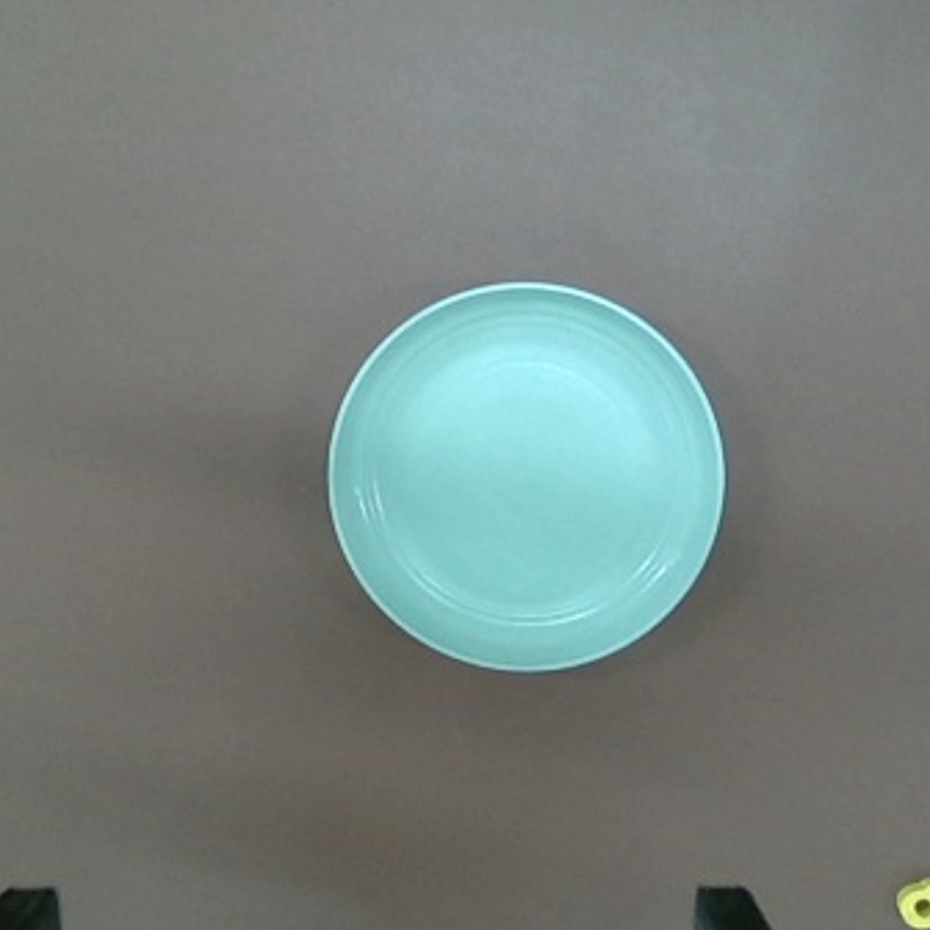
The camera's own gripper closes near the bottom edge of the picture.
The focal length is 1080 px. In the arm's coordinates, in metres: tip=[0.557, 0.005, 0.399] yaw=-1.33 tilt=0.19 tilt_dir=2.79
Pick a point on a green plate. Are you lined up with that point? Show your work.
Green plate: pixel (524, 449)
Spot straight below the gripper: (509, 437)
Gap right in the picture ≈ 0.008 m
Gap up in the picture ≈ -0.006 m
Picture right, in the arm's axes = (cos(yaw), sin(yaw)) = (cos(-1.33), sin(-1.33)) = (0.238, -0.971)
Picture up, in the arm's axes = (-sin(yaw), cos(yaw)) = (0.971, 0.238)
Move = gap right × picture right + gap up × picture up = 0.008 × (0.238, -0.971) + (-0.006) × (0.971, 0.238) = (-0.004, -0.009) m
Target = tip + move = (0.557, 0.005) + (-0.004, -0.009) = (0.553, -0.004) m
Distance to move = √((-0.004)² + (-0.009)²) = 0.010 m
Lined up (within 0.02 m)? 0.010 < 0.02, so yes
